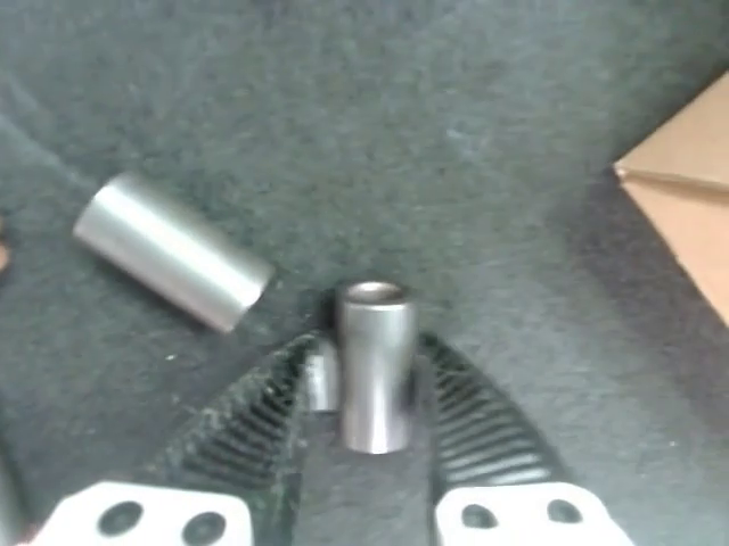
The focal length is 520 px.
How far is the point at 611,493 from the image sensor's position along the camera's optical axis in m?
0.146

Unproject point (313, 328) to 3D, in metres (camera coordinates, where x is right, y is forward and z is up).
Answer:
(-0.012, 0.135, -0.016)

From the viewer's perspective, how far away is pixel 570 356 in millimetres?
137

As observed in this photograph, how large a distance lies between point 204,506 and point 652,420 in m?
0.122

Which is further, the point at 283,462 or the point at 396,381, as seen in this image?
the point at 396,381

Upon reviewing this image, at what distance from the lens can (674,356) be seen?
13.8 centimetres

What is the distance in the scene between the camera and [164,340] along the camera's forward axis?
0.443 feet

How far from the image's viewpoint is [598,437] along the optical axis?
0.466 ft

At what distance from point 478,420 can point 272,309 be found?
0.200 ft

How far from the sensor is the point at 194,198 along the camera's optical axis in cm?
12.7

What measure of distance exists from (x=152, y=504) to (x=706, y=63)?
14.7 centimetres

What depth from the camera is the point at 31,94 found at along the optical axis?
0.120 meters

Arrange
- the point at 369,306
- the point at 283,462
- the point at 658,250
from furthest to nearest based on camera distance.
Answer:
the point at 658,250
the point at 369,306
the point at 283,462

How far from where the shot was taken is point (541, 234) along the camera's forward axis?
12.9cm

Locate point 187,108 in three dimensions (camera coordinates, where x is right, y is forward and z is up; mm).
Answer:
(-41, 122, 37)

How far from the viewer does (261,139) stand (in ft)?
0.404

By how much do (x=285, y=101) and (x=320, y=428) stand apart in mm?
85

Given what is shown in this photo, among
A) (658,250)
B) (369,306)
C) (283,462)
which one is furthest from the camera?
(658,250)

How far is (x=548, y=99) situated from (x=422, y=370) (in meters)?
0.070

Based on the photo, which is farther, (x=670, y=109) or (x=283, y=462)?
(x=670, y=109)

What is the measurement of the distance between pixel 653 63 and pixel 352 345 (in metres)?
0.096

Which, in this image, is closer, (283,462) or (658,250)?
(283,462)

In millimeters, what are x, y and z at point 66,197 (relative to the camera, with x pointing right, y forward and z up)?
(-71, 126, 17)
